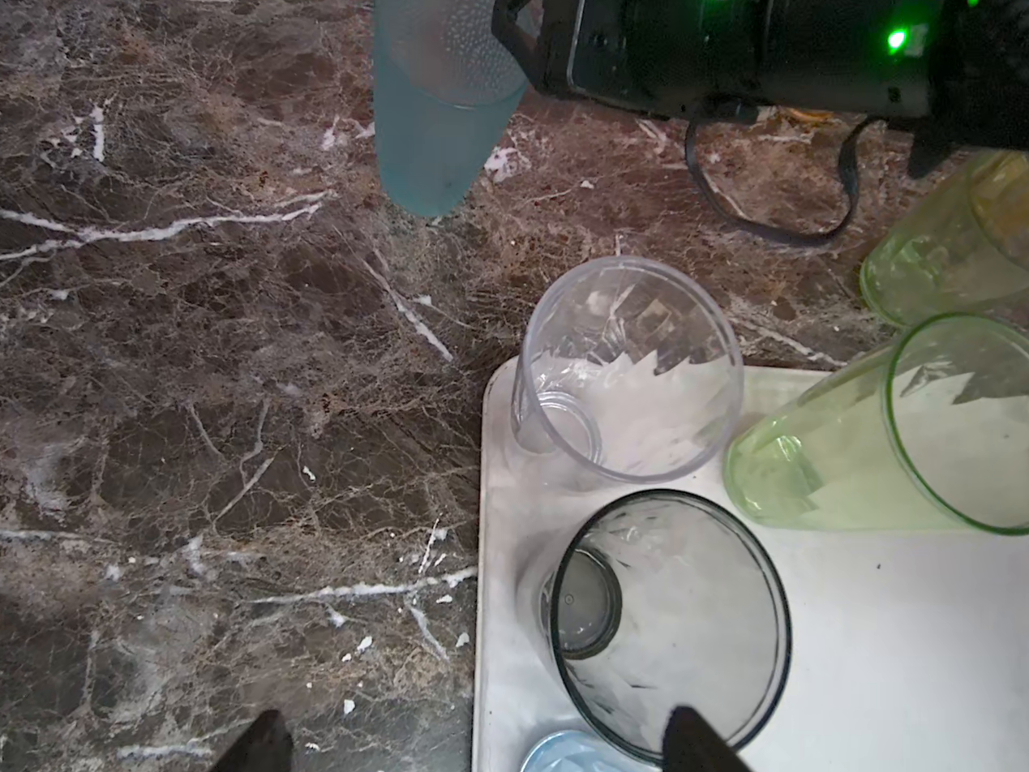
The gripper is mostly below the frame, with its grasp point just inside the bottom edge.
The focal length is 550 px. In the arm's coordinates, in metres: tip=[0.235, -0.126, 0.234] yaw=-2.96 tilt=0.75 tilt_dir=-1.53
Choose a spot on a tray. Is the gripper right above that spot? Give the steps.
Tray: at (938, 748)
Where the gripper would land: (424, 634)
Error right in the picture ≈ 0.301 m
Error up in the picture ≈ -0.063 m
Picture right, in the arm's axes = (cos(yaw), sin(yaw)) = (cos(-2.96), sin(-2.96)) = (-0.984, -0.181)
Picture up, in the arm's axes = (-sin(yaw), cos(yaw)) = (0.181, -0.984)
Move = error right × picture right + error up × picture up = 0.301 × (-0.984, -0.181) + (-0.063) × (0.181, -0.984) = (-0.308, 0.008) m
Target = tip + move = (0.235, -0.126) + (-0.308, 0.008) = (-0.073, -0.118) m
Distance to move = √((-0.308)² + 0.008²) = 0.308 m
Lined up (within 0.02 m)? 0.308 ≥ 0.02, so no
